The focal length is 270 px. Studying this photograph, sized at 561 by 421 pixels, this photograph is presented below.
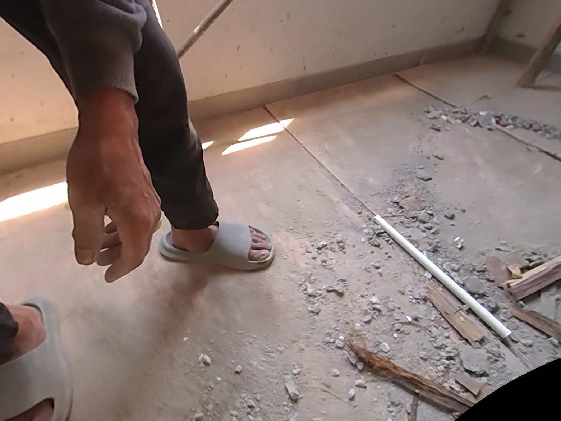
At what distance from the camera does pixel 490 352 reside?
49.2 cm

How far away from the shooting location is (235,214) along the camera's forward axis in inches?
29.41

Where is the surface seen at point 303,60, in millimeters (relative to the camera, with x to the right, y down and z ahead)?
(95, -611, 1080)

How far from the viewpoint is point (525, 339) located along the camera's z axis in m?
0.513

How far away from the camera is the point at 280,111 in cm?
107.9

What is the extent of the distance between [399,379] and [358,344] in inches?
3.33

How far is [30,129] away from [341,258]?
989 mm

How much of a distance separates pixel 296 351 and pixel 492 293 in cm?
44.7

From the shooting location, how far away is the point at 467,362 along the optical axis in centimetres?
47.8

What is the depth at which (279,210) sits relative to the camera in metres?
0.762

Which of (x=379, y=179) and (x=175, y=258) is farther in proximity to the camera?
(x=379, y=179)

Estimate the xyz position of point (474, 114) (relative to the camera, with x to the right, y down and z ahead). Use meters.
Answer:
(0.752, -0.373, 1.016)

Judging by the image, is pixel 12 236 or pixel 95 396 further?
pixel 12 236

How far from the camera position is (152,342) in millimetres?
529

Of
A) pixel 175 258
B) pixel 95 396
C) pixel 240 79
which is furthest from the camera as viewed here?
pixel 240 79

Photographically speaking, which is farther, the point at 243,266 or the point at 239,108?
the point at 239,108

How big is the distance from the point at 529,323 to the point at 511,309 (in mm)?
34

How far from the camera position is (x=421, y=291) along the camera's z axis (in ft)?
1.921

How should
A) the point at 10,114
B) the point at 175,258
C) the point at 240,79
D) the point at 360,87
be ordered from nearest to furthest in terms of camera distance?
the point at 175,258, the point at 10,114, the point at 240,79, the point at 360,87

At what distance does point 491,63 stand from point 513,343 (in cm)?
122.2

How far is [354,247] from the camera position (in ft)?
2.201

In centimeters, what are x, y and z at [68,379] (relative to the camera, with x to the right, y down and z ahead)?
(-37.6, 30.0, 47.6)

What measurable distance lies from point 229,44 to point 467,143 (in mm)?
915
